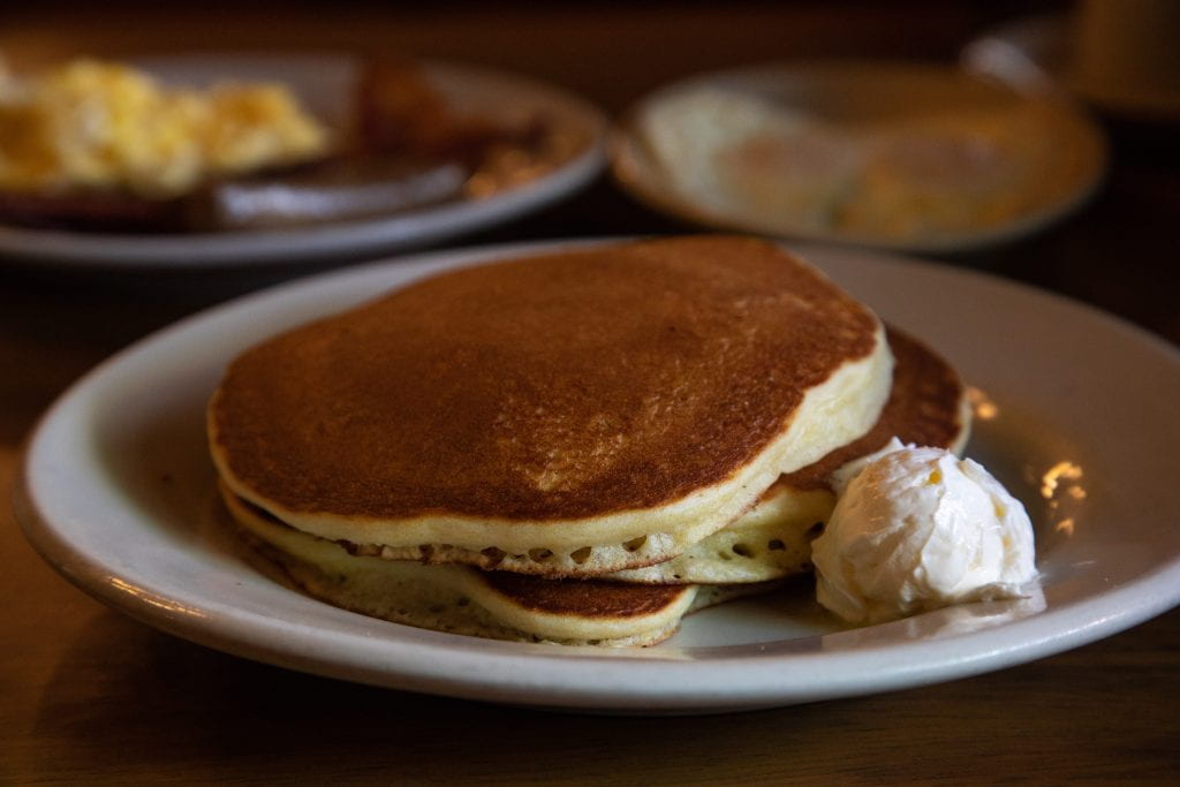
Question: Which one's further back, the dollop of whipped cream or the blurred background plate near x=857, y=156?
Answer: blurred background plate

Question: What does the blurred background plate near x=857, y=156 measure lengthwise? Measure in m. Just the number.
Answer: 0.177

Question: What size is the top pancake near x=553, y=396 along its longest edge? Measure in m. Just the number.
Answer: 0.141

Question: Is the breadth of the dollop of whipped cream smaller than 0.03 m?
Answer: nope

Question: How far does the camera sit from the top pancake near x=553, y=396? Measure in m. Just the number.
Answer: 0.390

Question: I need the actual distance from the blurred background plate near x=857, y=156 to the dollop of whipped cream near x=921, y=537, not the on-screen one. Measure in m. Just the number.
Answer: 0.353

